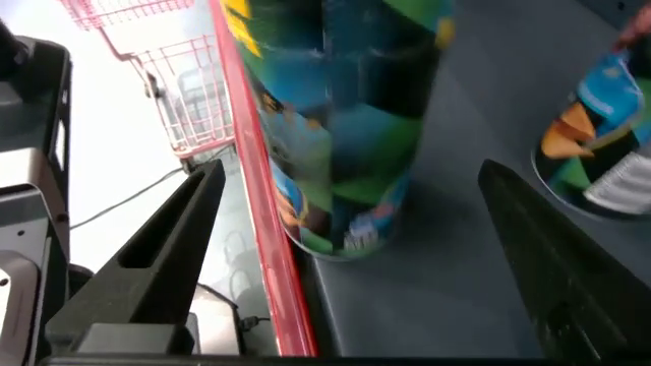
Quick one: depth of the spot at x=241, y=230? Round it.
Answer: 119 centimetres
Quick one: depth of the spot at x=458, y=287? Round it.
Answer: 16 centimetres
Quick one: depth of the spot at x=557, y=103? Round it.
Answer: 23 centimetres
Quick one: depth of the spot at x=349, y=264? Round it.
Answer: 16 centimetres
Quick one: depth of the spot at x=623, y=139? Round it.
Answer: 14 centimetres
